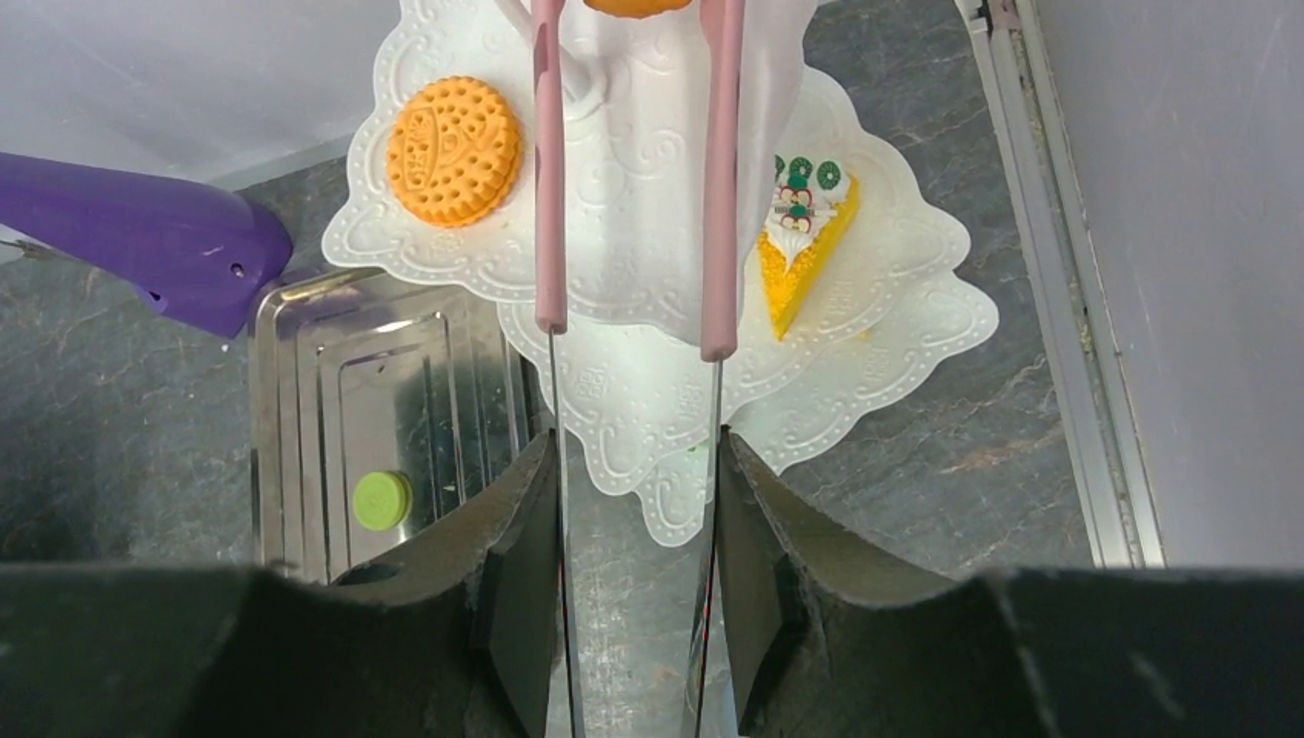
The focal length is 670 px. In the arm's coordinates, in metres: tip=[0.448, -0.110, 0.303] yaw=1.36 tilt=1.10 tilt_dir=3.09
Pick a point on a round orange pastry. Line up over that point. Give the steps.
Round orange pastry: pixel (454, 139)
Going straight down, the gripper lands at: (785, 478)
Error right in the picture ≈ -0.069 m
Error up in the picture ≈ 0.100 m
Picture right, in the arm's axes = (cos(yaw), sin(yaw)) = (cos(1.36), sin(1.36)) = (0.209, 0.978)
Picture up, in the arm's axes = (-sin(yaw), cos(yaw)) = (-0.978, 0.209)
Move = error right × picture right + error up × picture up = -0.069 × (0.209, 0.978) + 0.100 × (-0.978, 0.209) = (-0.112, -0.047) m
Target = tip + move = (0.448, -0.110) + (-0.112, -0.047) = (0.336, -0.157) m
Length of the move = √((-0.112)² + (-0.047)²) = 0.121 m
Lined up before the move (within 0.02 m)? 0.121 ≥ 0.02, so no
